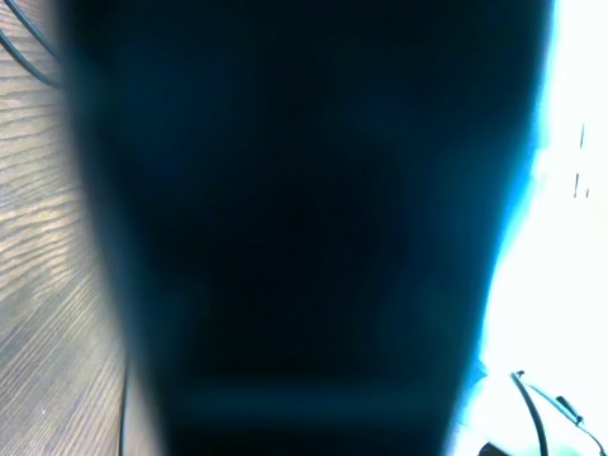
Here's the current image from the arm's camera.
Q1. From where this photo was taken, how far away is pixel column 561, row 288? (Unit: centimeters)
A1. Its depth is about 102.4 centimeters.

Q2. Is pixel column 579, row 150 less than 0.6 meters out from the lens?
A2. no

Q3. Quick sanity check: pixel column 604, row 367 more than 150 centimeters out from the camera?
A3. no

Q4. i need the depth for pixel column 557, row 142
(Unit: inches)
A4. The camera is 35.5 inches from pixel column 557, row 142.

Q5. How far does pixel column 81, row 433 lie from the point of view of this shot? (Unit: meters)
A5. It's roughly 0.328 meters from the lens.

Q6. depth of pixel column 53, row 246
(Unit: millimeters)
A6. Its depth is about 320 millimeters.

